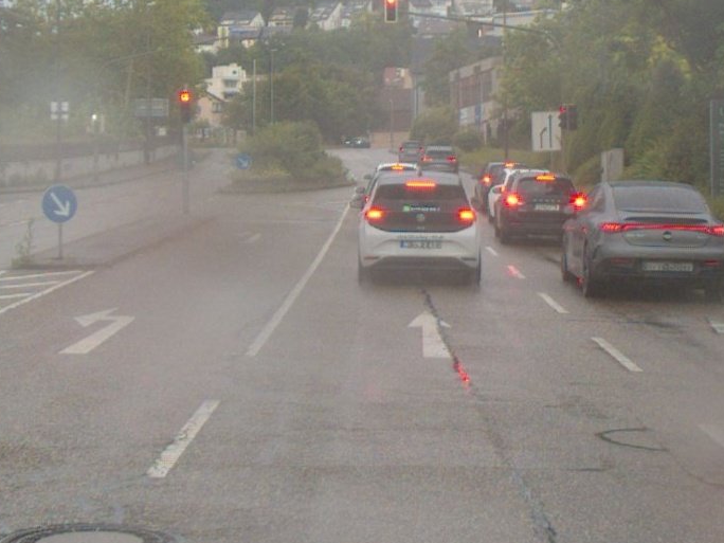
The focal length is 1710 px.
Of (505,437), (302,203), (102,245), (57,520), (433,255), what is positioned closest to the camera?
(57,520)

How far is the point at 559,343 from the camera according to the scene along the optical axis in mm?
16368

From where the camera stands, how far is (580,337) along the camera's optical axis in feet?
56.1

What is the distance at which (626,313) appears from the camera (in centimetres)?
1975

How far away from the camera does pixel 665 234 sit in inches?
857

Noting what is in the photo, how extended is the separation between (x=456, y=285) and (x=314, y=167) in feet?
160

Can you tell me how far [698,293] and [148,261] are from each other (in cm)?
1093

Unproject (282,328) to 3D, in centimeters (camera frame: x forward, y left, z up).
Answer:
(1794, 83, -56)

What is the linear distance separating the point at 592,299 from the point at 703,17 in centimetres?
1976

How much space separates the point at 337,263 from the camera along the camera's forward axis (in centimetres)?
2943

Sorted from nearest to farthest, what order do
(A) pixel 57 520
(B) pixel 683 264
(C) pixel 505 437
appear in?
(A) pixel 57 520, (C) pixel 505 437, (B) pixel 683 264

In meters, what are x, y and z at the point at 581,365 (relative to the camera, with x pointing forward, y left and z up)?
(14.42, -1.85, -0.76)

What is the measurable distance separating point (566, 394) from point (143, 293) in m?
10.5

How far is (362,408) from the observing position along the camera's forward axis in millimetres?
11690

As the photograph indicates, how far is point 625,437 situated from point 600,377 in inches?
114

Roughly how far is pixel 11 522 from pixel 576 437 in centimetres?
402

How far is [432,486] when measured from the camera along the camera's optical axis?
28.9 ft

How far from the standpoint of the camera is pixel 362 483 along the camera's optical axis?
350 inches

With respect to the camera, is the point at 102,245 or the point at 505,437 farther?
the point at 102,245

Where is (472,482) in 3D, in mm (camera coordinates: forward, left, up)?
(8970, -580, -1044)

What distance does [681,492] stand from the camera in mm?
8686

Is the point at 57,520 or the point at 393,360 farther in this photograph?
the point at 393,360

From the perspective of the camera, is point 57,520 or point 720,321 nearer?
point 57,520
